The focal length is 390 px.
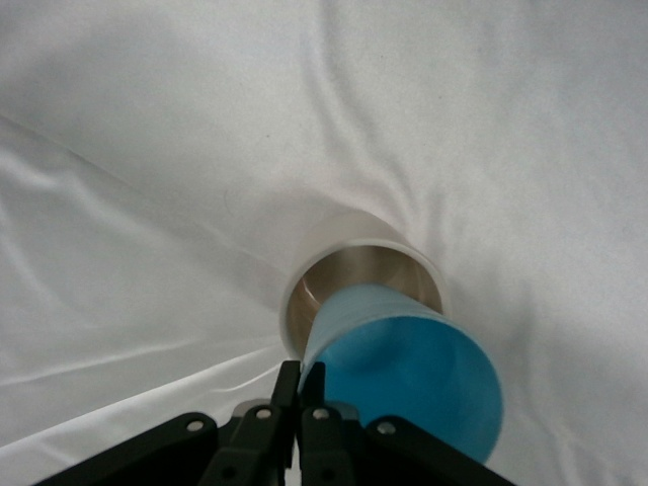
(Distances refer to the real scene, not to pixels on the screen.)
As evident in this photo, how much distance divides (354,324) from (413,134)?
16.7cm

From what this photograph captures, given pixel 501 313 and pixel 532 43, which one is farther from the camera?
pixel 501 313

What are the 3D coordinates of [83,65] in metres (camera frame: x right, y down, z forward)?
(-0.156, -0.116, 0.248)

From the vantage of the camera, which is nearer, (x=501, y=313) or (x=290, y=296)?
(x=290, y=296)

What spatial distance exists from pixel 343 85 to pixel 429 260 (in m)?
0.137

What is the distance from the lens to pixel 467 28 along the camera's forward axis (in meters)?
0.250

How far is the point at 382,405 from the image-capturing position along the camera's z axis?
0.202 metres

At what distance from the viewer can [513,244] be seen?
0.293m

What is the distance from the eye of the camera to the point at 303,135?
0.265 metres

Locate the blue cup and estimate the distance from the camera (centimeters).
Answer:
(406,374), 21.2 centimeters

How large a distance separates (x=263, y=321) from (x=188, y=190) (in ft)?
0.369

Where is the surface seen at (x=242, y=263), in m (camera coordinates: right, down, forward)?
(-0.063, 0.012, 0.291)

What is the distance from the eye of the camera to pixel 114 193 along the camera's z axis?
0.273 m

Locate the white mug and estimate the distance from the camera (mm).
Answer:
(357, 276), 293 mm

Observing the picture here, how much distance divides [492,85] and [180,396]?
33.3 centimetres

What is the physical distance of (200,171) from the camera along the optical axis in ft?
0.886

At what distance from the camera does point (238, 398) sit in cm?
32.4

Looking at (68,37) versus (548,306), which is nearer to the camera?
(68,37)

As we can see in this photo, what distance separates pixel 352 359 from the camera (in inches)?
8.92
